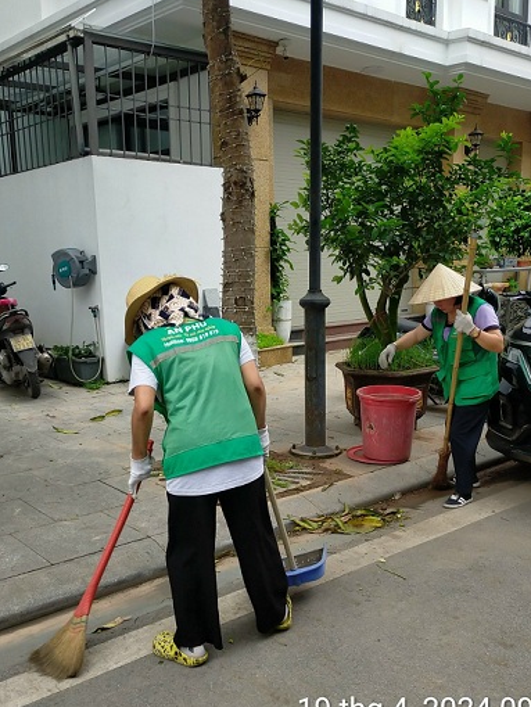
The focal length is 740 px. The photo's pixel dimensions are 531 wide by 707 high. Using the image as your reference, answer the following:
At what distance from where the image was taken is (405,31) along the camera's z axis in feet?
38.6

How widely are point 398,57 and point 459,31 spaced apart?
1.35 m

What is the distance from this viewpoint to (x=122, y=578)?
3.79m

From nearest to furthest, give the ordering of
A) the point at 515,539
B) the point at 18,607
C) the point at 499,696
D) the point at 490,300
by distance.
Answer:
the point at 499,696, the point at 18,607, the point at 515,539, the point at 490,300

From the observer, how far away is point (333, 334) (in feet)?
39.0

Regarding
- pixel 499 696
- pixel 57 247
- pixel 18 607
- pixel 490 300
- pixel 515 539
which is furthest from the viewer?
pixel 57 247

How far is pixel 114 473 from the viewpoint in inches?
215

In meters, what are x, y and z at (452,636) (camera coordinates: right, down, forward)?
(0.82, 1.24, 3.18)

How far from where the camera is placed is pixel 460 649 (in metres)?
3.07

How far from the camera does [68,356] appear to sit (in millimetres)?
8493

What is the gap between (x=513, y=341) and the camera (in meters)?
5.18

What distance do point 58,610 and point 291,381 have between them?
18.9 ft

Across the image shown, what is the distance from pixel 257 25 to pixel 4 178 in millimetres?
3820

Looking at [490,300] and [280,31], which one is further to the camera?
[280,31]

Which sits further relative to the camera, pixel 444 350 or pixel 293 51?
pixel 293 51

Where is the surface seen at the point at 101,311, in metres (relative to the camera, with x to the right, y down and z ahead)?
(-1.86, -0.48, 8.48)

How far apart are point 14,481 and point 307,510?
2121mm

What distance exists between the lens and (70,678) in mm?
2930

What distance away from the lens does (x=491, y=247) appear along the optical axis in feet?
23.9

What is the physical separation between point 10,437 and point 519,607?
4.56m

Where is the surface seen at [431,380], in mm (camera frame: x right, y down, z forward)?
(1636, 272, 7354)

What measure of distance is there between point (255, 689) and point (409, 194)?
442cm

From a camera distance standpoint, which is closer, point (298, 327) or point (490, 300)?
point (490, 300)
